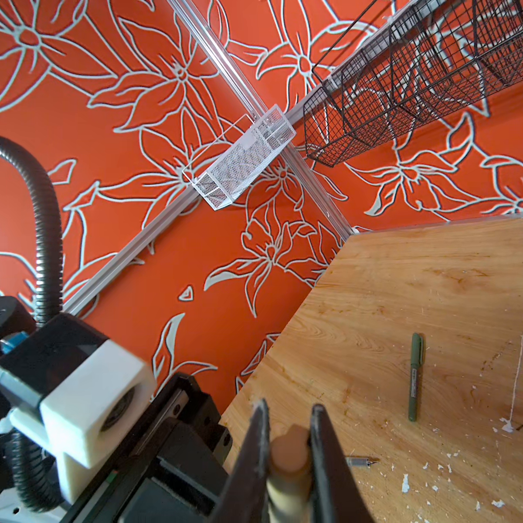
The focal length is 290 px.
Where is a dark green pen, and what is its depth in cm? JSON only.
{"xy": [417, 345], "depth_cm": 49.0}
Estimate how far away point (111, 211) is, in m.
0.676
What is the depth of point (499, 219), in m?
0.582
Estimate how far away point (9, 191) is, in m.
0.589
